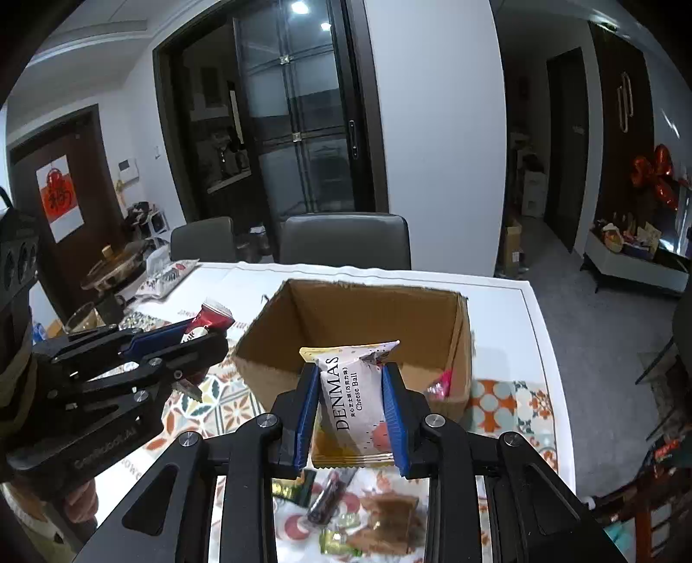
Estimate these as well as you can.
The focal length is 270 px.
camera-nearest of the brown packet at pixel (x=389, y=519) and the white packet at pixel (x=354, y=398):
white packet
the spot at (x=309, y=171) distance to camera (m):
1.413
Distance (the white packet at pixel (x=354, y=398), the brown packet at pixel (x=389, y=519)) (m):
0.201
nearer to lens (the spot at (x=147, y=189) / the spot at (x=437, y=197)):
spot at (x=437, y=197)
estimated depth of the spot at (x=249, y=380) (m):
0.263
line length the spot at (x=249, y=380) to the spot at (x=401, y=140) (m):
1.211
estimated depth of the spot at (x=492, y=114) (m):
0.859
